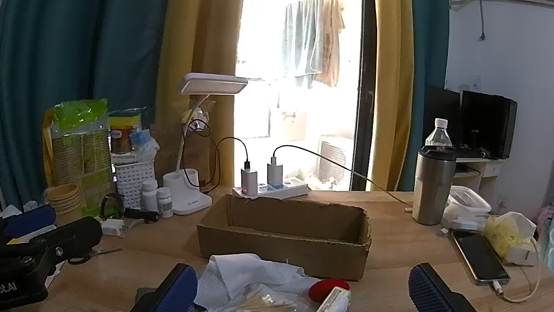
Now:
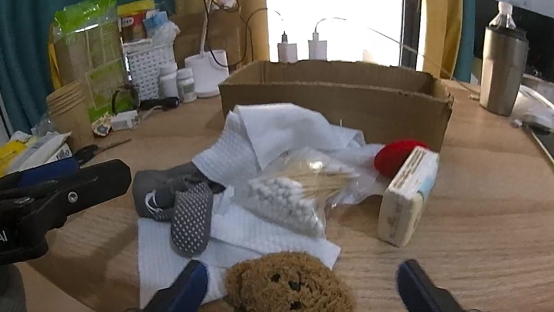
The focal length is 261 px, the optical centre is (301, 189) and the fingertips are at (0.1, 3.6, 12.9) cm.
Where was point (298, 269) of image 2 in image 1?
out of view
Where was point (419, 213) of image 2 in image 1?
out of view
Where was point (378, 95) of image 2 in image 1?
[312, 244]
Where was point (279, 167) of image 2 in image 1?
[243, 299]
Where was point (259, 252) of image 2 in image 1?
out of view
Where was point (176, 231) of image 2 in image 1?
out of view
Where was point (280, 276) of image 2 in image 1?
out of view
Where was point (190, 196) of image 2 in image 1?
out of view
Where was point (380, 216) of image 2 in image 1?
out of view
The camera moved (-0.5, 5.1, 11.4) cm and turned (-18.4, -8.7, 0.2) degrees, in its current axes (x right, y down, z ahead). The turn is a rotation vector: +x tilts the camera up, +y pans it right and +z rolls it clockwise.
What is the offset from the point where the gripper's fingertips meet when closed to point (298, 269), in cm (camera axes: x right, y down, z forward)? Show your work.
In image 1: out of view, so can't triangulate
Depth by eye ≈ 13.3 cm
Right of the camera = (x - centre x) * depth / focal length = (298 - 301) * 13.3 / 261 = -0.2 cm
Down from the camera = (y - centre y) * depth / focal length = (269 - 189) * 13.3 / 261 = 4.1 cm
From the fingertips = (right, down, depth) - fingertips = (-0.2, 4.1, 13.3) - (0.1, 3.6, 12.9) = (-0.3, 0.5, 0.4) cm
Between the fingers? yes
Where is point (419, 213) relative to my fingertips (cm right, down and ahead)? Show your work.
In image 1: out of view, so can't triangulate
Depth by eye ≈ 16.4 cm
Right of the camera ≈ 8.0 cm
Down from the camera ≈ 1.6 cm
From the fingertips = (right, down, depth) - fingertips = (8.0, 1.6, 16.4) - (0.1, 3.6, 12.9) = (7.9, -2.0, 3.5) cm
Between the fingers? no
